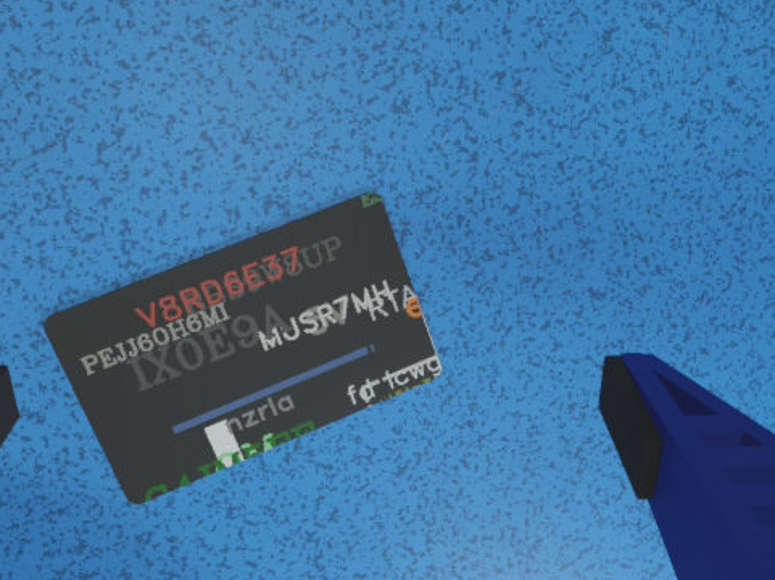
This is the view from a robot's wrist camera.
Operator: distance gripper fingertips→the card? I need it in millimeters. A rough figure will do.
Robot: 82 millimeters
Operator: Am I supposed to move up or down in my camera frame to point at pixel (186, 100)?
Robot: up
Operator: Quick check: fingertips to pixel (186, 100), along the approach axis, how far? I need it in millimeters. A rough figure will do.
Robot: 80 millimeters
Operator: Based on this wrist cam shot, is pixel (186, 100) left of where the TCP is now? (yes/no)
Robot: yes
